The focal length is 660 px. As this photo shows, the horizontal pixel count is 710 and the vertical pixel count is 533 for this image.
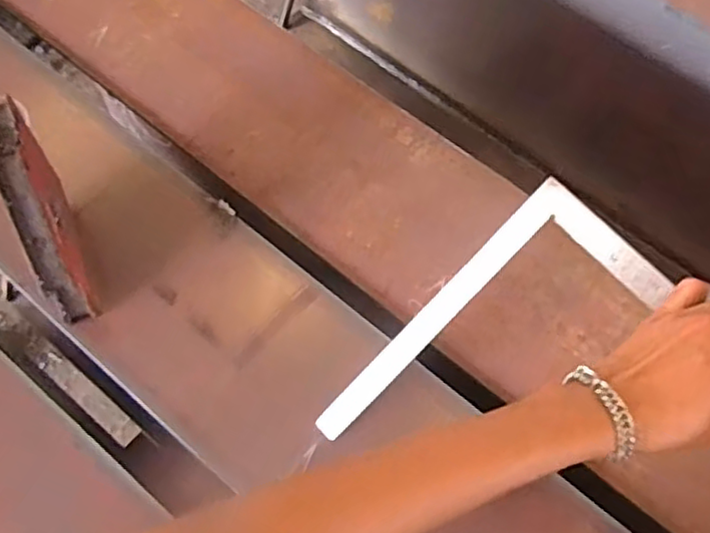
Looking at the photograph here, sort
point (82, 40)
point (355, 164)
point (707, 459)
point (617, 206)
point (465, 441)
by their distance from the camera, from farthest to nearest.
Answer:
1. point (617, 206)
2. point (82, 40)
3. point (355, 164)
4. point (707, 459)
5. point (465, 441)

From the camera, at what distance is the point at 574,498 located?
53.8 cm

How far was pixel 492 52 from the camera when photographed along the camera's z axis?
1.25 metres

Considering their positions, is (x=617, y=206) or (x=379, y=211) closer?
(x=379, y=211)

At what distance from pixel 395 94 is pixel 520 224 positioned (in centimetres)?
104.0

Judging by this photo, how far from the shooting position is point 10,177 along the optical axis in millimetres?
500

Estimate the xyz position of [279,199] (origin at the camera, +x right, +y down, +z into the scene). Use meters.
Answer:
(-0.074, -0.064, 0.657)

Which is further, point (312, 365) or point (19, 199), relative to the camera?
point (312, 365)

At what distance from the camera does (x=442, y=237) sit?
0.64m

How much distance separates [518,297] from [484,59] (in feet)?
2.56

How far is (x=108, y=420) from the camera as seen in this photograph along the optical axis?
1507mm

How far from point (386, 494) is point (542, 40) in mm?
1041

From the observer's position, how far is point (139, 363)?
58.1 centimetres

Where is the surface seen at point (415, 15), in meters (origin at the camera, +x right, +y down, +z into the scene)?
(0.111, -0.456, 1.258)

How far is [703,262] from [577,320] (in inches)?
26.14

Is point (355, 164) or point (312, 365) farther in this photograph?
point (355, 164)

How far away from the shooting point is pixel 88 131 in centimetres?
68.7

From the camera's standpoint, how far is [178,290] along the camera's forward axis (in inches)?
23.56

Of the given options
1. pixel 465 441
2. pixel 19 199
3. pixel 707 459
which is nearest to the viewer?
pixel 465 441

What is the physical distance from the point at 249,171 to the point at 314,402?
0.791 feet

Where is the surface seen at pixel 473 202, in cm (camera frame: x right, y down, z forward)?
(11.5, -6.0, 65.3)

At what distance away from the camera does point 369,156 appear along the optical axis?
26.49 inches

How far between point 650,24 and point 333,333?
0.53 metres
